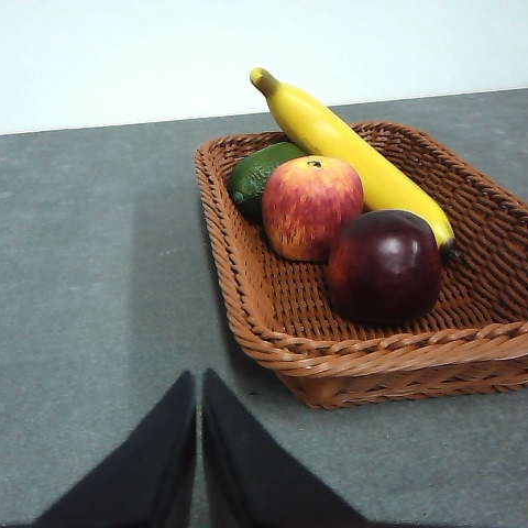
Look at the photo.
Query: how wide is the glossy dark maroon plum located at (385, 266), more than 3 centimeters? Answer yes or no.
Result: Yes.
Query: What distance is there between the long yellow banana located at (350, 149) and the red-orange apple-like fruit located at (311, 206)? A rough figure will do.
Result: 9 centimeters.
